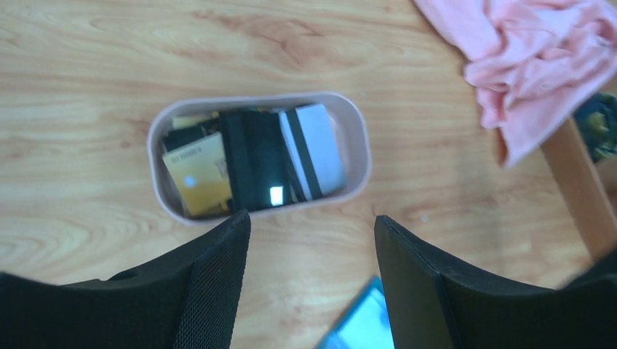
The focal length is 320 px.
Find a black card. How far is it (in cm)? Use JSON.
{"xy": [255, 160], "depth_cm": 27.2}
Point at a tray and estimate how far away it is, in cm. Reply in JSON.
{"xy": [361, 153], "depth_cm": 30.7}
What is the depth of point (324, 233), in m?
0.327
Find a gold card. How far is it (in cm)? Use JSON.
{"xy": [198, 174], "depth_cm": 26.4}
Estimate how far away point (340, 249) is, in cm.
33.3
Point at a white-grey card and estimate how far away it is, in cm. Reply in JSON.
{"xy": [316, 149], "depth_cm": 30.8}
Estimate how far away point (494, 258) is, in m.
0.408
